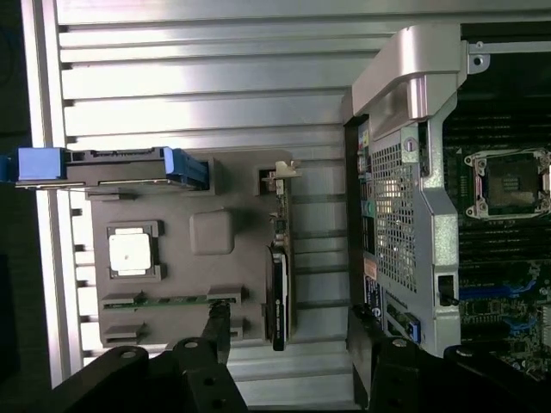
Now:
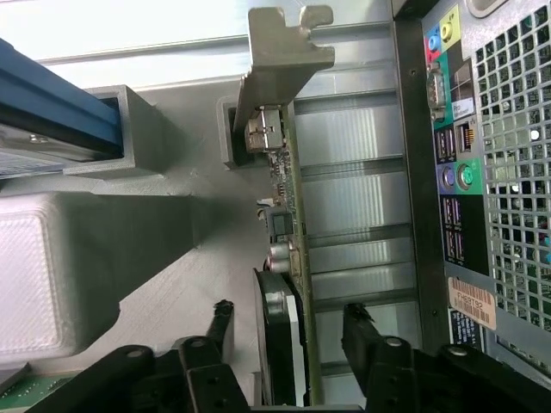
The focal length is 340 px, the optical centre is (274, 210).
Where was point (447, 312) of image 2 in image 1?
[363, 277]
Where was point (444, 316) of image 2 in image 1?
[362, 279]
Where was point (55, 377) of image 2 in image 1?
[155, 299]
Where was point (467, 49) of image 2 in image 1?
[370, 151]
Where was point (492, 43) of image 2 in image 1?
[377, 152]
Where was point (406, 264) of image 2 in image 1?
[344, 251]
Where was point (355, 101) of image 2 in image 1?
[323, 162]
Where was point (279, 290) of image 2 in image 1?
[279, 252]
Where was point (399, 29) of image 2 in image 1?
[346, 131]
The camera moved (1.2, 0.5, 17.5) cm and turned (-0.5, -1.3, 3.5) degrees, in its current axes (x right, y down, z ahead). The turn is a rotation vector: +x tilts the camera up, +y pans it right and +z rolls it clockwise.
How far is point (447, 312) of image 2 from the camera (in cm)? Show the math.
In image 1: (363, 277)
Lens distortion: small
Corrected for the turn = (363, 277) rotated by (0.5, 1.3, -3.5) degrees = (375, 269)
Shift in x = 375 - 447 = -72 px
Pixels from centre = 375 - 274 = 101 px
Depth = (focal length × move right - pixels from centre × move ahead) / shift = (340 × 1.2 - 101 × 17.5) / (-72) = (408 - 1767.5) / (-72) = -1359.5 / (-72) = 18.9 cm
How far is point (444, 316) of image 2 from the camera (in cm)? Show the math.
In image 1: (362, 279)
Lens distortion: small
Corrected for the turn = (362, 279) rotated by (0.5, 1.3, -3.5) degrees = (374, 271)
Shift in x = 374 - 444 = -70 px
Pixels from centre = 374 - 274 = 100 px
Depth = (focal length × move right - pixels from centre × move ahead) / shift = (340 × 1.2 - 100 × 17.5) / (-70) = (408 - 1750) / (-70) = -1342 / (-70) = 19.2 cm
